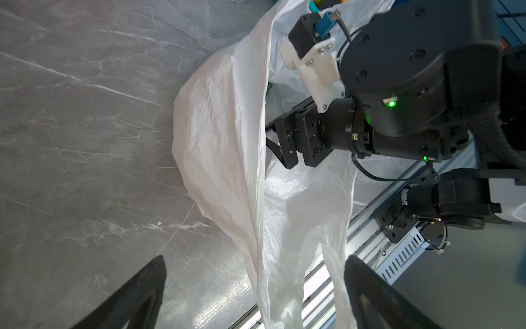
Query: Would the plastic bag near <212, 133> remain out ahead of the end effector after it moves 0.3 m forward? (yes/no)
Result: No.
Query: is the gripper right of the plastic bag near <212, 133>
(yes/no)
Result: Yes.
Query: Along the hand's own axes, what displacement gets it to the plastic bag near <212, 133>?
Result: Left: 0.049 m, then up: 0.023 m, then forward: 0.130 m.
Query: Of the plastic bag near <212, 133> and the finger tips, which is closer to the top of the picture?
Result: The plastic bag near <212, 133>.
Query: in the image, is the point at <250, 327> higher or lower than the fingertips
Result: Lower.
